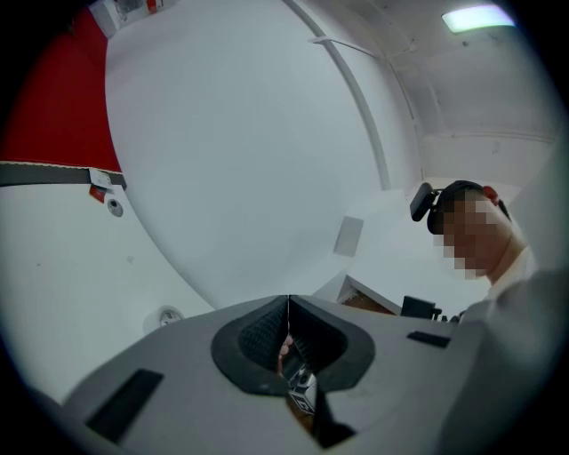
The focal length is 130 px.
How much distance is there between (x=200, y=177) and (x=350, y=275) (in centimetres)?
77.5

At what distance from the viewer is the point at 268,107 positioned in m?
0.410

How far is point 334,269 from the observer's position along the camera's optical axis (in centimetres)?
62.9

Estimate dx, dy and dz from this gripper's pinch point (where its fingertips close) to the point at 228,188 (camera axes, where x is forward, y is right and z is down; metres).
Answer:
(0.323, -0.207, -0.188)

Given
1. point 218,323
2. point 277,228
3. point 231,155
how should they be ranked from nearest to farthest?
point 218,323 < point 231,155 < point 277,228

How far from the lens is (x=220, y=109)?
1.149 feet

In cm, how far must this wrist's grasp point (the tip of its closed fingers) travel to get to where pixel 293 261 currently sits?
50.3

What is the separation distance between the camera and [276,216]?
524mm

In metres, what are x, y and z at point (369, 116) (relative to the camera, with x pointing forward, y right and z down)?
(0.599, 0.512, -0.681)

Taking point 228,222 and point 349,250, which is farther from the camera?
point 349,250

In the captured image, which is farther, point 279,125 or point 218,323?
point 279,125

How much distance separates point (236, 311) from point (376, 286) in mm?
680

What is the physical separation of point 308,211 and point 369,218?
38.9cm

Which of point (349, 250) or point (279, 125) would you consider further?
point (349, 250)

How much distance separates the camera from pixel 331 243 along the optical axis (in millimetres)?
666

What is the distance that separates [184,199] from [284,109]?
1.668 ft

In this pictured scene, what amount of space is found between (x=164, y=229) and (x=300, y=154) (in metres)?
0.584

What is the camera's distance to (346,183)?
0.629 m

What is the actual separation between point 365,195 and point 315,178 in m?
0.376

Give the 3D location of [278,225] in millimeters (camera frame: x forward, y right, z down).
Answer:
(537, -28, -10)

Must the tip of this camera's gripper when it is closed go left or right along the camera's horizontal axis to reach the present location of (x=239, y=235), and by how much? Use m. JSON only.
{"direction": "left", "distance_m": 0.180}

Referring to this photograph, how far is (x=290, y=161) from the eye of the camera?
49.5cm

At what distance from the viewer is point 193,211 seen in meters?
0.402

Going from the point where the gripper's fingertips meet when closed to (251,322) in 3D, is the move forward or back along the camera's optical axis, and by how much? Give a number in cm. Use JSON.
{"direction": "back", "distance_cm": 4.8}

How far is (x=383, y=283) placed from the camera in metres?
0.521

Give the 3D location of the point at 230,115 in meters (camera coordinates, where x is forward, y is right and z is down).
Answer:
(0.370, -0.194, -0.398)

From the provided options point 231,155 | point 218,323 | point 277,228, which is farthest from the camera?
point 277,228
